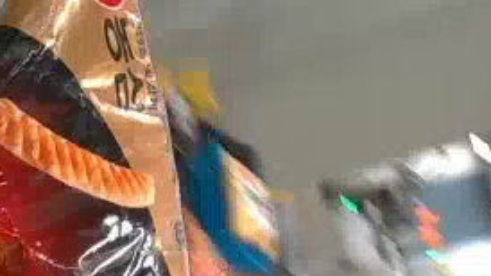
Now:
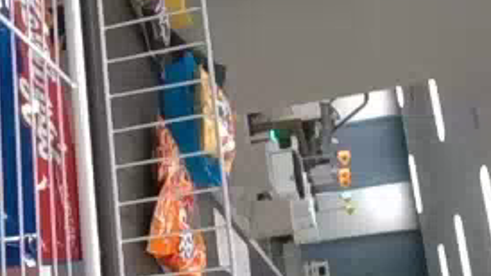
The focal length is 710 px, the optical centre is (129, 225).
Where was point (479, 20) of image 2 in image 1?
out of view
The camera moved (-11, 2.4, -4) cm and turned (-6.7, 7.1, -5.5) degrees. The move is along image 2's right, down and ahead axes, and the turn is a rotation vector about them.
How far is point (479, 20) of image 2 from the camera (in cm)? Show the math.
In image 1: out of view, so can't triangulate
Depth ≈ 184.6 cm
